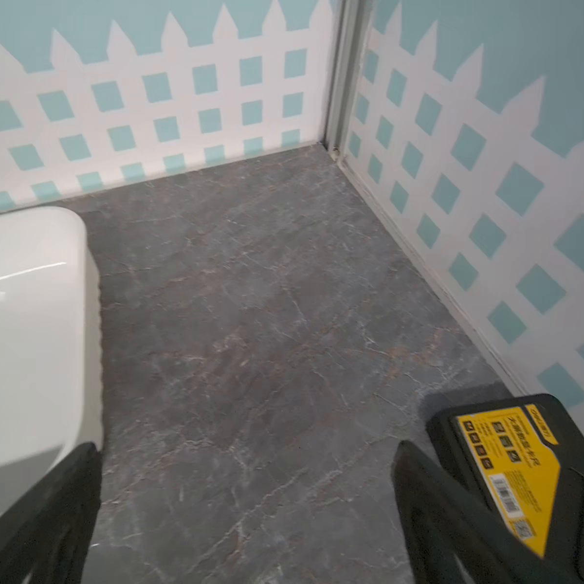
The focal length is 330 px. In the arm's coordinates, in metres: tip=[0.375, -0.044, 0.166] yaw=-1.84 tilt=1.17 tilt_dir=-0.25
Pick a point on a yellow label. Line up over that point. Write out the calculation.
Yellow label: at (510, 465)
Spot straight below the gripper: (254, 528)
Error right in the picture ≈ 0.163 m
Error up in the picture ≈ 0.026 m
Picture right, in the arm's axes = (cos(yaw), sin(yaw)) = (cos(-1.84), sin(-1.84)) = (-0.266, -0.964)
Picture up, in the arm's axes = (-sin(yaw), cos(yaw)) = (0.964, -0.266)
Move = error right * picture right + error up * picture up = 0.163 * (-0.266, -0.964) + 0.026 * (0.964, -0.266) = (-0.018, -0.164) m
Goal = tip + move = (0.375, -0.044) + (-0.018, -0.164) = (0.357, -0.208) m
Distance to move = sqrt((-0.018)^2 + (-0.164)^2) = 0.165 m
Lined up to begin with (within 0.02 m)? 0.165 >= 0.02, so no
